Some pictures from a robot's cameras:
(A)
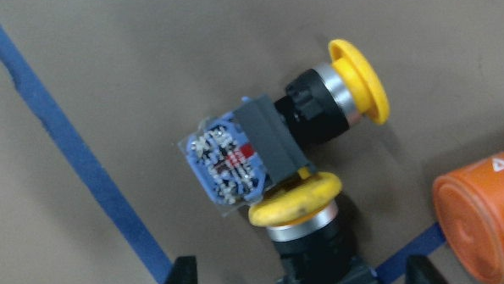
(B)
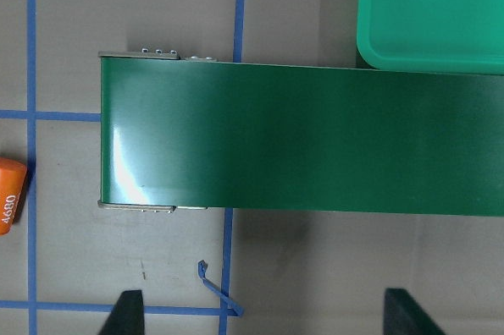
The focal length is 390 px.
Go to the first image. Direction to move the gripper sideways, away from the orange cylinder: left.
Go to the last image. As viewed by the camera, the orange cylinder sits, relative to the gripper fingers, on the left.
